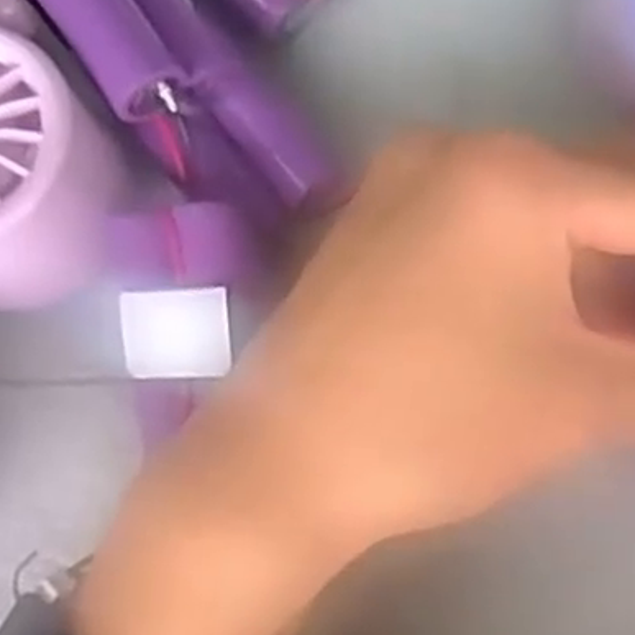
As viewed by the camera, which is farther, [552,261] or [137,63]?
[137,63]

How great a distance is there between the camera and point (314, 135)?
0.290 m

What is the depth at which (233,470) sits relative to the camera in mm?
219

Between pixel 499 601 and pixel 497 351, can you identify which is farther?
pixel 499 601

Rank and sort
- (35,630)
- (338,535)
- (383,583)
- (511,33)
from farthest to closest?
(511,33), (383,583), (35,630), (338,535)

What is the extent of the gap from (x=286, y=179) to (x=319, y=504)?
0.332ft

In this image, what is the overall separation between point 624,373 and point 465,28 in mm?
115

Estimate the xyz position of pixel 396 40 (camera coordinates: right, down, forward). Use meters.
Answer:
(0.021, -0.074, 0.297)

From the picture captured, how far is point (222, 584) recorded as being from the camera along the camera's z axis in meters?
0.214

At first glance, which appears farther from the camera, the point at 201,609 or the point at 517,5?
the point at 517,5

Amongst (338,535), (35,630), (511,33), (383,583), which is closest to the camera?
(338,535)

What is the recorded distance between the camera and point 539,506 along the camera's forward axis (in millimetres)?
276

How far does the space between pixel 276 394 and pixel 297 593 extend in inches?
1.49

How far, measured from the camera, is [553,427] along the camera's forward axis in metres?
0.221

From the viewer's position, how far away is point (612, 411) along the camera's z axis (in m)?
0.229

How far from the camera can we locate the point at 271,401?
0.220 m

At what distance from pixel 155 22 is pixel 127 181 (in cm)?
4.3

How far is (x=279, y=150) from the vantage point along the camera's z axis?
28.7cm

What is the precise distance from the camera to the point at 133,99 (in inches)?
10.17

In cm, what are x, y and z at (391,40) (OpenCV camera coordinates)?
(2.0, -7.4, 29.7)

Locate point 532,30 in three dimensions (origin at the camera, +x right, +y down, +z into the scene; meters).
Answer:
(0.058, -0.077, 0.296)

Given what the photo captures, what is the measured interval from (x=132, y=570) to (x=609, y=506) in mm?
120

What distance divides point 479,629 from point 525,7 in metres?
0.163
